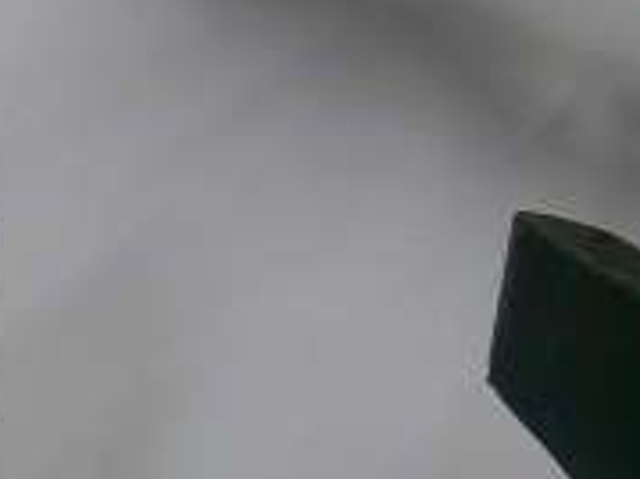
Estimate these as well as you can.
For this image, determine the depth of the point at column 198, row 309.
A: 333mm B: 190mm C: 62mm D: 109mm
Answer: B: 190mm
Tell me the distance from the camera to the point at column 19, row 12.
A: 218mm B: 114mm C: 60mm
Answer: A: 218mm
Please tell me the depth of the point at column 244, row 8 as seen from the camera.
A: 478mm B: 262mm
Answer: B: 262mm
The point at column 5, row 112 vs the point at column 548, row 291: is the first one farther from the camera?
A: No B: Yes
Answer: B: Yes
